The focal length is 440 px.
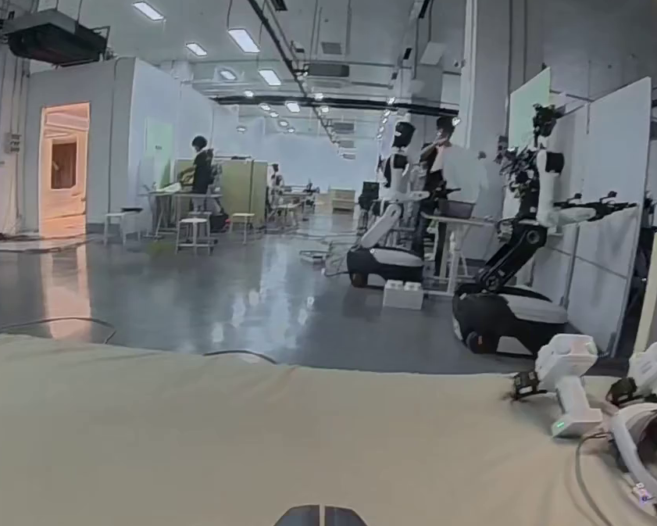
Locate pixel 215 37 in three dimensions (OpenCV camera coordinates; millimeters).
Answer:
(-1875, -3829, 6792)

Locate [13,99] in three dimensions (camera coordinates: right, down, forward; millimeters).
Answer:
(-5107, -2840, 5844)

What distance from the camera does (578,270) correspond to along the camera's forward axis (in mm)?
3015

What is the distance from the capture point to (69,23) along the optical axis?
5200mm

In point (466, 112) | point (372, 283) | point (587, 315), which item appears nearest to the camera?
point (587, 315)

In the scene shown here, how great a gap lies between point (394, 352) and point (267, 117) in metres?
5.30

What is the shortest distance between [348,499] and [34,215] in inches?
297.60

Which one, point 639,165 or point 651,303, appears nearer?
point 651,303

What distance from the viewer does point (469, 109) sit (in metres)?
5.53

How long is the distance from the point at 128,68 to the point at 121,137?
113.4 cm

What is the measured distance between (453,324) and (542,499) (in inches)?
104.24

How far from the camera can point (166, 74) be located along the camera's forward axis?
677.8cm

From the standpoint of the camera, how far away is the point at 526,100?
12.150 ft

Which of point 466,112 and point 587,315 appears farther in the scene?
point 466,112

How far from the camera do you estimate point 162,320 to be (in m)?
2.85

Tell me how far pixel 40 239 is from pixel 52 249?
88.6 centimetres

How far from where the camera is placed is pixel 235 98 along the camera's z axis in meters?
6.78

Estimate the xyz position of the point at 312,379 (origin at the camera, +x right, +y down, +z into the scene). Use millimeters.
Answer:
(-35, 244, 911)

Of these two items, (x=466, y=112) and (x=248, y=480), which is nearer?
(x=248, y=480)

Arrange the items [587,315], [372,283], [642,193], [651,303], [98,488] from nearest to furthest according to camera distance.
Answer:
[98,488], [651,303], [642,193], [587,315], [372,283]

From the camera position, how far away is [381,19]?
6923mm

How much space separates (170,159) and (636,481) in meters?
7.40

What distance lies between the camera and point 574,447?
2.163 feet
